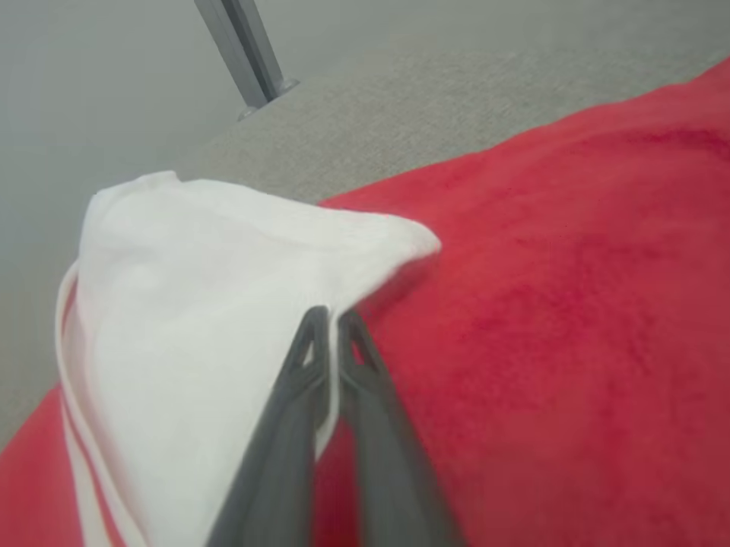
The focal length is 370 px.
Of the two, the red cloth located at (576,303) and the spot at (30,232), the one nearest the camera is the red cloth located at (576,303).
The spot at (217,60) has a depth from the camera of 46.9 centimetres.
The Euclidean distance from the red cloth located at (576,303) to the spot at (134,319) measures 12.6 centimetres.
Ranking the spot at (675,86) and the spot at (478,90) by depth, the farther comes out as the spot at (478,90).
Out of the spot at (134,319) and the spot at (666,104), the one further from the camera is the spot at (666,104).
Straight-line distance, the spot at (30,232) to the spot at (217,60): 33.2 centimetres.
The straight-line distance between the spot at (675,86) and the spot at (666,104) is 2.1 centimetres.
